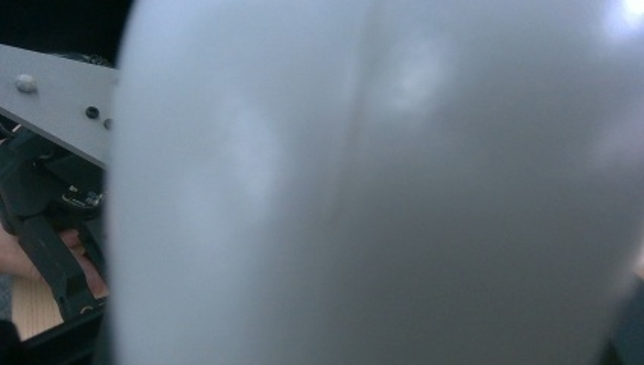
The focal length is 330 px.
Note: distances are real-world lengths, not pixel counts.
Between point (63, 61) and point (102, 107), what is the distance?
0.02 m

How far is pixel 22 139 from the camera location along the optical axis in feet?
0.44

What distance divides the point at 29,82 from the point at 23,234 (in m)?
0.07

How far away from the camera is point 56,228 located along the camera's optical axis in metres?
0.15

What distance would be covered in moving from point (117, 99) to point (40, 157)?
1.70 inches

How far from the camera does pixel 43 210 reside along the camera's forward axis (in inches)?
5.73

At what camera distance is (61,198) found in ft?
0.49

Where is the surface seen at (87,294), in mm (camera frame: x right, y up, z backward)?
(-108, -52, -151)

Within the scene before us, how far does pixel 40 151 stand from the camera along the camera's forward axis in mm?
138

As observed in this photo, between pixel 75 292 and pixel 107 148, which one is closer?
pixel 107 148

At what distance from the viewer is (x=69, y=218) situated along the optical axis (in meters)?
0.15

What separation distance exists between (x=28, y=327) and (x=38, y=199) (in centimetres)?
11.1

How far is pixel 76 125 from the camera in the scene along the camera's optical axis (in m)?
0.12

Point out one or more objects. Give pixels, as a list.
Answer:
- white bottle [380, 189]

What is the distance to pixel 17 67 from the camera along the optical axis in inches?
4.59

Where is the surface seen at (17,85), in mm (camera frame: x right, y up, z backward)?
(-106, 34, -115)
